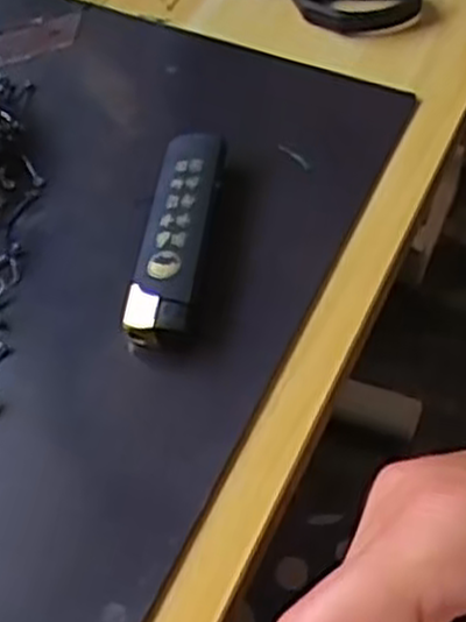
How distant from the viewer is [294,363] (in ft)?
0.873

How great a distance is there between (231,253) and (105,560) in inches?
3.85

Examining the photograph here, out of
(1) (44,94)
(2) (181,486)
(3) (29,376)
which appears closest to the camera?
(2) (181,486)

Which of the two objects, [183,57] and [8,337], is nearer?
[8,337]

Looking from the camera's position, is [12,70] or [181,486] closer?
[181,486]

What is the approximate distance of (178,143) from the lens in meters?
0.303

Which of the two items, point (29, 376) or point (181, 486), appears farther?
point (29, 376)

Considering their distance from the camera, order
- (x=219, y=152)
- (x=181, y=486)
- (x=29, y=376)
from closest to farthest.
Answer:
(x=181, y=486) < (x=29, y=376) < (x=219, y=152)

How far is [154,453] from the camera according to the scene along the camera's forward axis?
0.827 feet

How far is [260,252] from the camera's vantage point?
0.290m

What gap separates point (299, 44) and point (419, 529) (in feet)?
0.660

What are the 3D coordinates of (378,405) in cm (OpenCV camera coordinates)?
(17.9, 11.6, 113.8)

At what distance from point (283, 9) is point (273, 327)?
15.1 centimetres

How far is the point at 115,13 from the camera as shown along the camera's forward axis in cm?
36.8

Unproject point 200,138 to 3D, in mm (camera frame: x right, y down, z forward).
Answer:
(-11, -57, 303)

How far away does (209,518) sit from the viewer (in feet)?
0.802

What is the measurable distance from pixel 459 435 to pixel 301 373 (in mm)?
974

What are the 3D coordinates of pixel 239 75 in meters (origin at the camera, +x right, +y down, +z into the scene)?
(0.002, -0.089, 0.344)

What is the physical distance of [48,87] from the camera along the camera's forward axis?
1.112 ft

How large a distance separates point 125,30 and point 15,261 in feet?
0.393

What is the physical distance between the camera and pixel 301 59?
1.136 ft

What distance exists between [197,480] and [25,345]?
0.069 metres

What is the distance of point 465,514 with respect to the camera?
8.70 inches
